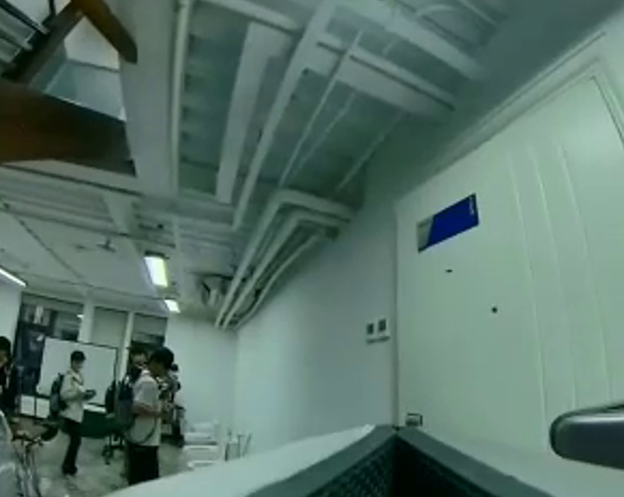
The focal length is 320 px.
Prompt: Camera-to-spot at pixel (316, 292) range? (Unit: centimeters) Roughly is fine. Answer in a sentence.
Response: It's 224 centimeters away.

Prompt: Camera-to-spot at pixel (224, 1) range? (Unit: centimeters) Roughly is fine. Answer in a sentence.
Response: It's 91 centimeters away.

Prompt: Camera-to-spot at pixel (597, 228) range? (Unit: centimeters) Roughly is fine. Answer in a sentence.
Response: It's 53 centimeters away.

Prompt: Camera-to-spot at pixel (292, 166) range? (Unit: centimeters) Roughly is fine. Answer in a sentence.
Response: It's 169 centimeters away.

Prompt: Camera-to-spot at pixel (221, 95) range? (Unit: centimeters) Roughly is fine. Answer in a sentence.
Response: It's 159 centimeters away.

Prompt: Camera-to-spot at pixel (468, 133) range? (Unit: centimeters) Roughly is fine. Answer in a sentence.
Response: It's 100 centimeters away.

